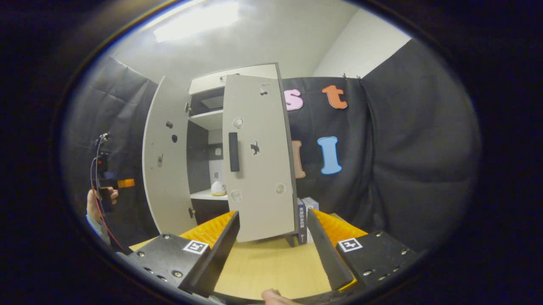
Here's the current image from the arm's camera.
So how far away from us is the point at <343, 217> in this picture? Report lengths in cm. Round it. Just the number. 93
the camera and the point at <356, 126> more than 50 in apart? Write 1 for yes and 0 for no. 0
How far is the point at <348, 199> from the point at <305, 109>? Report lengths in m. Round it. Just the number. 0.90
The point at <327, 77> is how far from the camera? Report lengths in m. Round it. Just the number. 1.03
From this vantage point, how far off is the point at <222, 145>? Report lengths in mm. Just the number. 835
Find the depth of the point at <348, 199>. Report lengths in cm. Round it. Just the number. 94
